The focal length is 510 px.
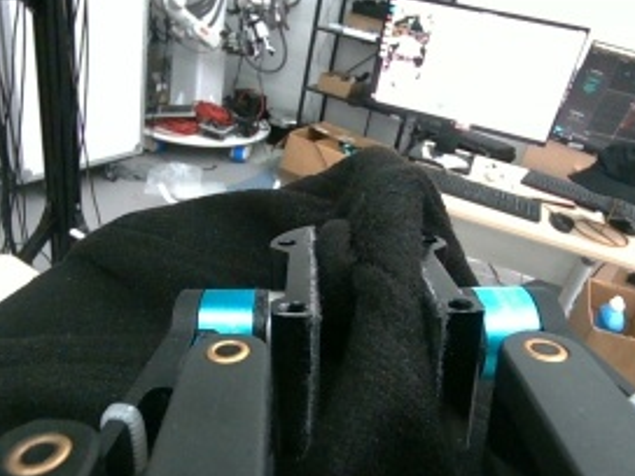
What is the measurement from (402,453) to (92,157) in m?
2.836

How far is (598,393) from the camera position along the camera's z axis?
2.42 inches

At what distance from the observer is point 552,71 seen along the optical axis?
1.631 m

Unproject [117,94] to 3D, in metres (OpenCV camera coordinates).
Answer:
(-1.028, -0.739, 2.590)

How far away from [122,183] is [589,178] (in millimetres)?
2223

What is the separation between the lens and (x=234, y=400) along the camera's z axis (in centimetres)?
6.0

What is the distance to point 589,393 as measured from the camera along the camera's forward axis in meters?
0.062

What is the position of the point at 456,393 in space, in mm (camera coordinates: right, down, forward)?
(23, 25, 83)

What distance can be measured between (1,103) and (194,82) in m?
2.009

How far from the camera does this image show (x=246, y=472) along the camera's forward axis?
4.9 centimetres

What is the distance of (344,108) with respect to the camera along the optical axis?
357.7 centimetres

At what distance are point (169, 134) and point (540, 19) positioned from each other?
219.5cm

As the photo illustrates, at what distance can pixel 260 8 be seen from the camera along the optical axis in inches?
126.56

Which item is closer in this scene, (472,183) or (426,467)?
(426,467)

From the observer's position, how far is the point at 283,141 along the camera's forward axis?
3.647 m

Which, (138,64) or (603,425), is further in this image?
(138,64)

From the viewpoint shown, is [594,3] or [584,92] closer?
[584,92]

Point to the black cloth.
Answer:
(96, 311)
